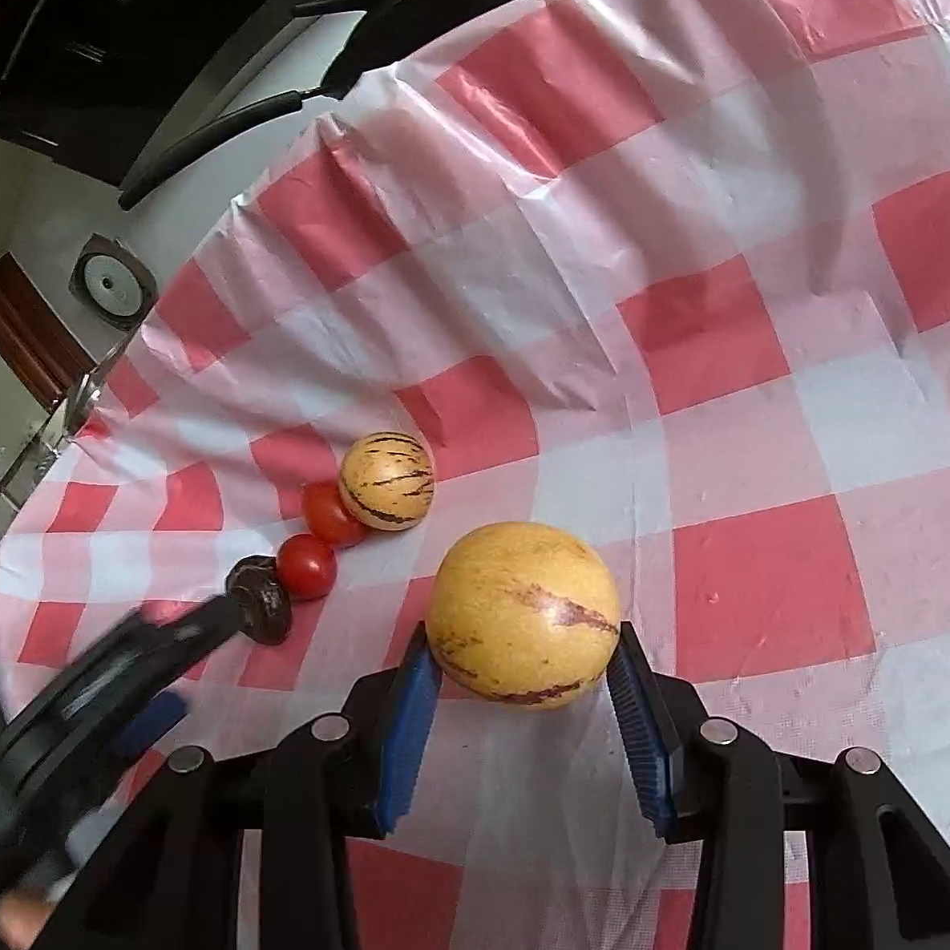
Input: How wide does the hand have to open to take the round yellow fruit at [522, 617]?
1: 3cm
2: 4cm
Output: 2: 4cm
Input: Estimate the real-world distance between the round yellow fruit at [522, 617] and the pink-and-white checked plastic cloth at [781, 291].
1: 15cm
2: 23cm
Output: 1: 15cm
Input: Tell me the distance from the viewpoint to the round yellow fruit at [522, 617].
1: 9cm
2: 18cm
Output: 1: 9cm
